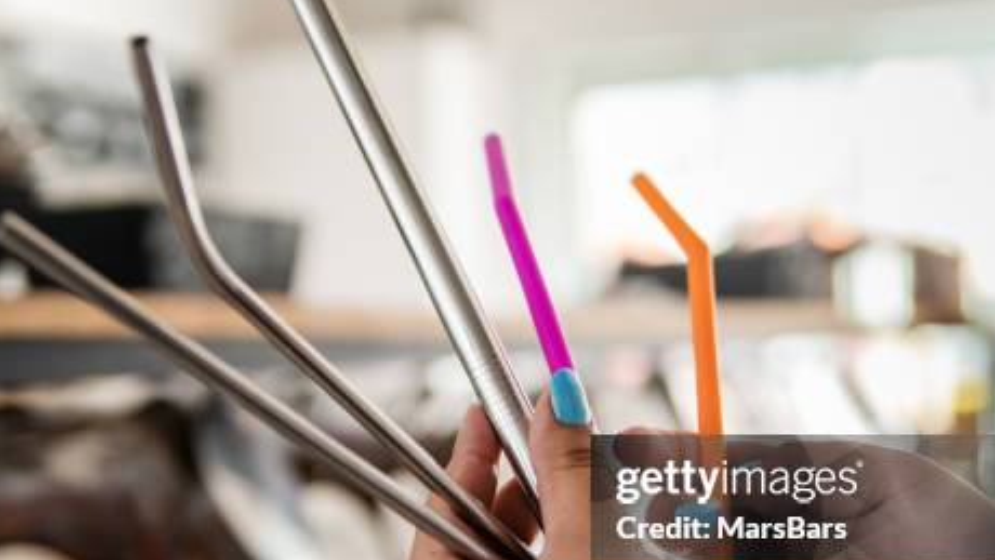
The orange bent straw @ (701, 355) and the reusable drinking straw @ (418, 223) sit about 0.09 meters from each other.
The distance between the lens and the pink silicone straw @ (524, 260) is 0.68 meters.
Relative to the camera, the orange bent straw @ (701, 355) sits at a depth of 0.67 meters.
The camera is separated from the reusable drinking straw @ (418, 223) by 0.66 meters.
